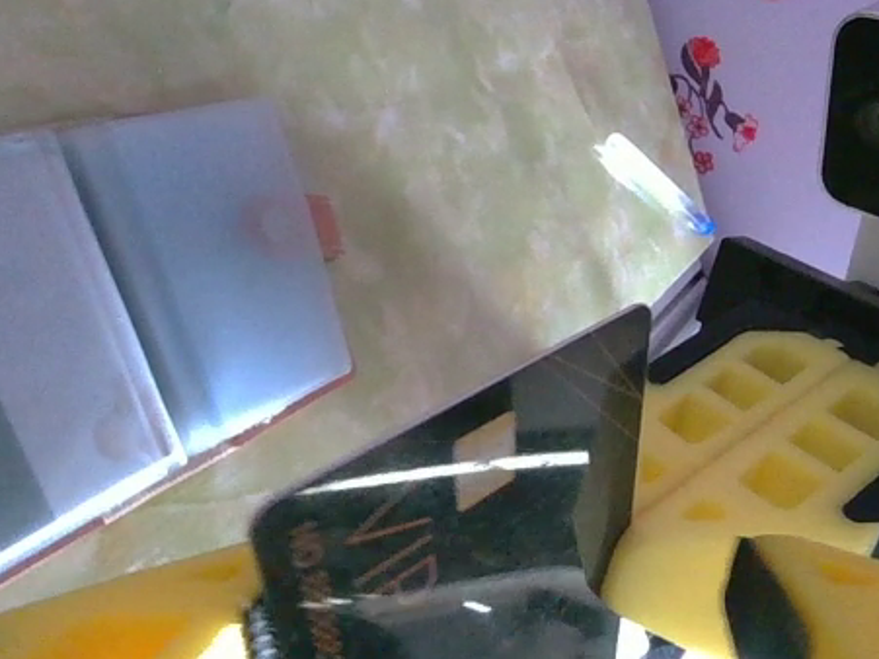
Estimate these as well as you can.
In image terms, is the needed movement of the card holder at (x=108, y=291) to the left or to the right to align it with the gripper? Right
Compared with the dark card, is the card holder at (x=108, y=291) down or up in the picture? Up
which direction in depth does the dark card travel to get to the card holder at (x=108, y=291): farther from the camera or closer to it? Farther
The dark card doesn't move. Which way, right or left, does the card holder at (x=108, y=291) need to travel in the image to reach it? Right
